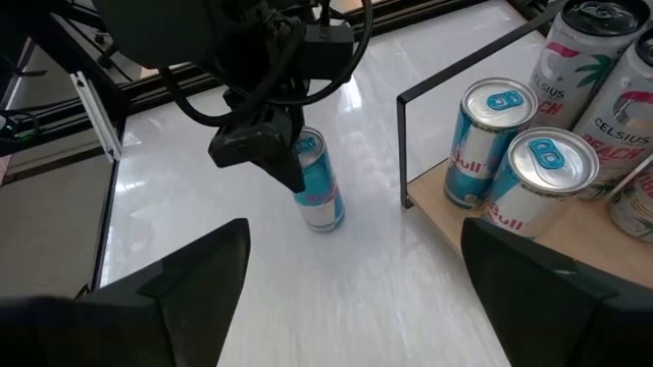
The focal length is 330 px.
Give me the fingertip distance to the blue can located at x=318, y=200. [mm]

242

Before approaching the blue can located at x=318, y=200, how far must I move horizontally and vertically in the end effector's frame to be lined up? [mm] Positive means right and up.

-17, -84

